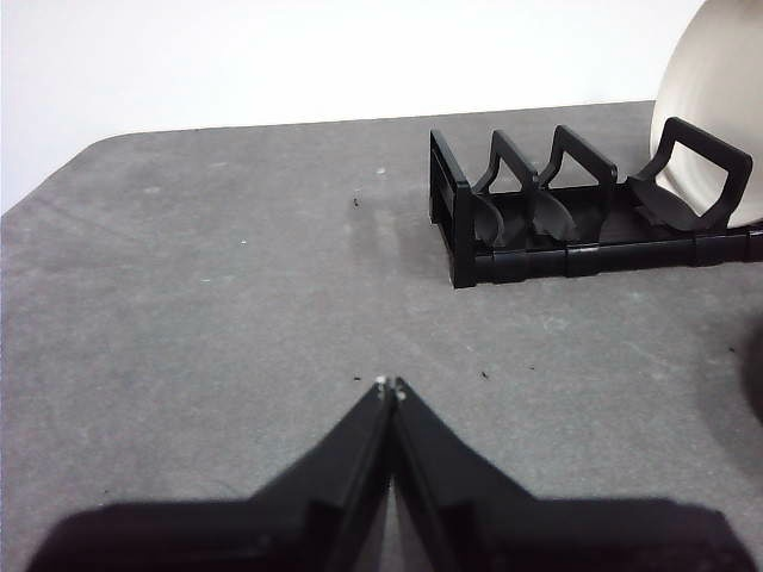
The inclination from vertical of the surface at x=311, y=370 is 90 deg.
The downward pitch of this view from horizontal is 33 deg.
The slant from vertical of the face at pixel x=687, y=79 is 18 deg.
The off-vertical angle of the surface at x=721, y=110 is 20 deg.
